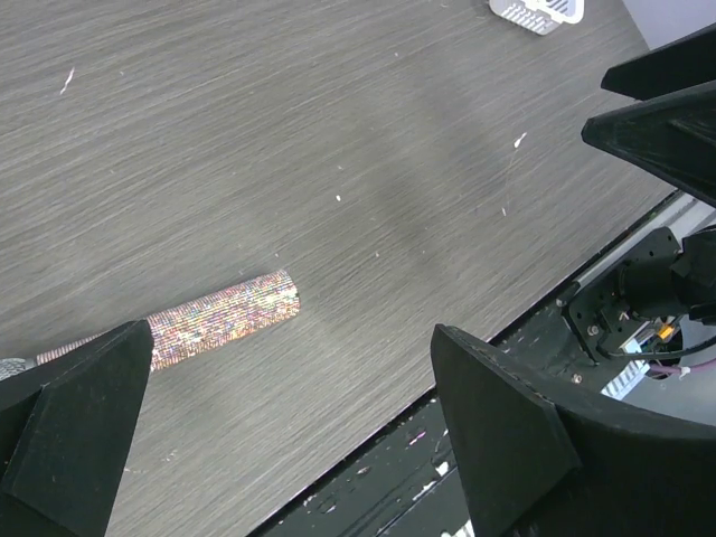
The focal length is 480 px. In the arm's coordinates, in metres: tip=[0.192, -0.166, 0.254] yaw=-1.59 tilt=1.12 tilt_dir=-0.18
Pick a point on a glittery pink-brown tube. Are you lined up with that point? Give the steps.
Glittery pink-brown tube: at (222, 313)
Going straight down, the gripper lands at: (193, 359)
Offset right in the picture ≈ 0.014 m
Offset up in the picture ≈ 0.030 m
Picture right, in the arm's axes = (cos(yaw), sin(yaw)) = (cos(-1.59), sin(-1.59)) = (-0.019, -1.000)
Picture up, in the arm's axes = (-sin(yaw), cos(yaw)) = (1.000, -0.019)
Move = offset right * picture right + offset up * picture up = 0.014 * (-0.019, -1.000) + 0.030 * (1.000, -0.019) = (0.030, -0.015) m
Goal = tip + move = (0.192, -0.166) + (0.030, -0.015) = (0.222, -0.181) m
Distance to move = sqrt(0.030^2 + (-0.015)^2) = 0.034 m
Lined up (within 0.02 m)? 0.034 >= 0.02, so no
